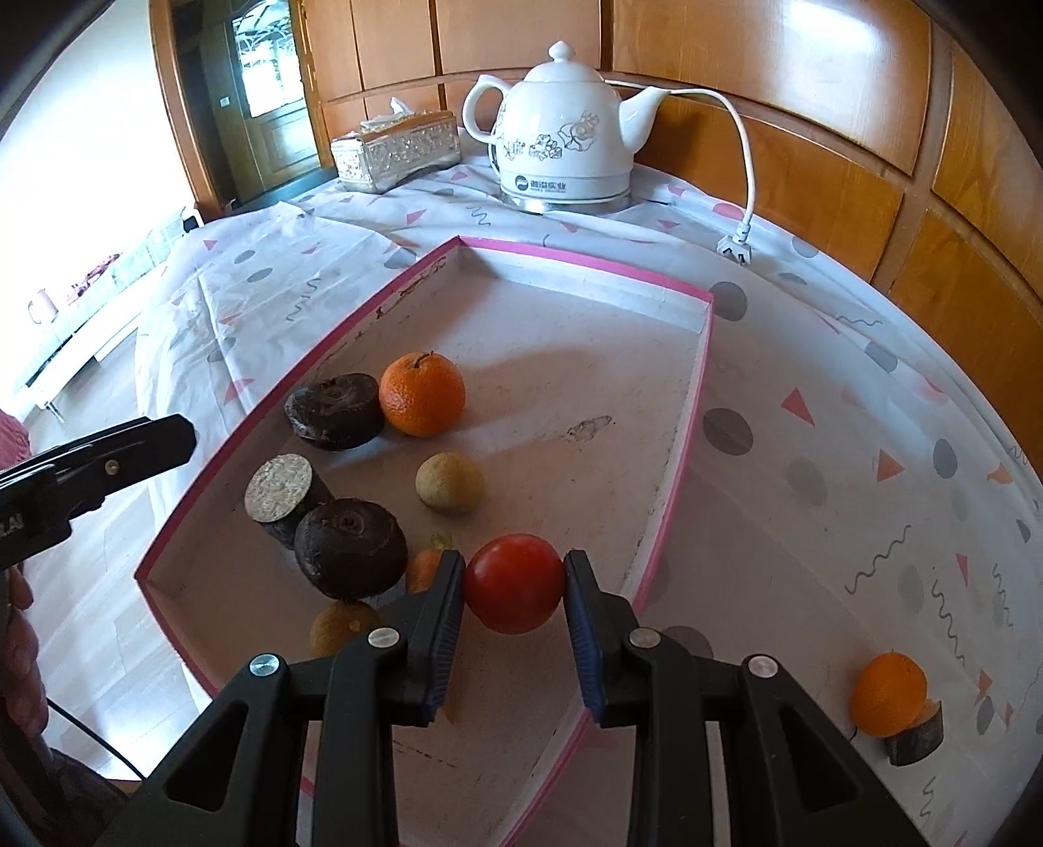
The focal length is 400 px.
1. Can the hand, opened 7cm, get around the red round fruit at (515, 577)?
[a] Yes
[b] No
a
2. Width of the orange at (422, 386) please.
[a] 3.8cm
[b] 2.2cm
a
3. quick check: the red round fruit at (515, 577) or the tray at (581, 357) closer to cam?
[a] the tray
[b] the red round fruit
b
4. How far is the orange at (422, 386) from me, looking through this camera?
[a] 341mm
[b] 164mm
b
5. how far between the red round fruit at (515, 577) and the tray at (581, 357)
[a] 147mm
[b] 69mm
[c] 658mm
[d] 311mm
a
